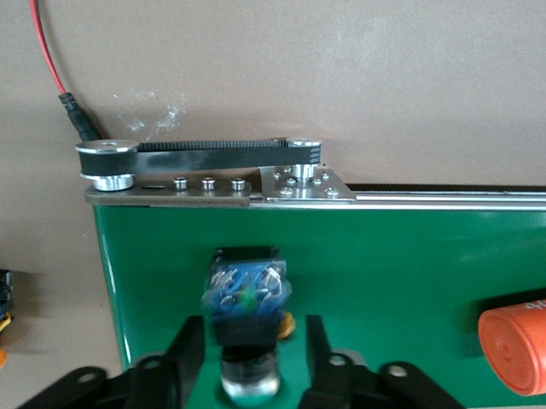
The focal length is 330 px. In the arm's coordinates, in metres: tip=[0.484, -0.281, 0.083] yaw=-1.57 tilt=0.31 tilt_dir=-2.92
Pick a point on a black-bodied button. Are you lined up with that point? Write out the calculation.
Black-bodied button: pixel (247, 293)
Where the gripper would land: (255, 333)
Gap right in the image ≈ -0.003 m
Gap up in the image ≈ 0.020 m
Image right, in the arm's axes = (cos(yaw), sin(yaw)) = (cos(-1.57), sin(-1.57)) = (0.001, -1.000)
Image up, in the arm's axes = (-sin(yaw), cos(yaw)) = (1.000, 0.001)
Move = gap right × image right + gap up × image up = -0.003 × (0.001, -1.000) + 0.020 × (1.000, 0.001) = (0.020, 0.003) m
New position = tip + move = (0.484, -0.281) + (0.020, 0.003) = (0.504, -0.278) m
Length of the move = √(0.020² + 0.003²) = 0.02022 m
Lined up (within 0.02 m)? 0.02022 ≥ 0.02, so no
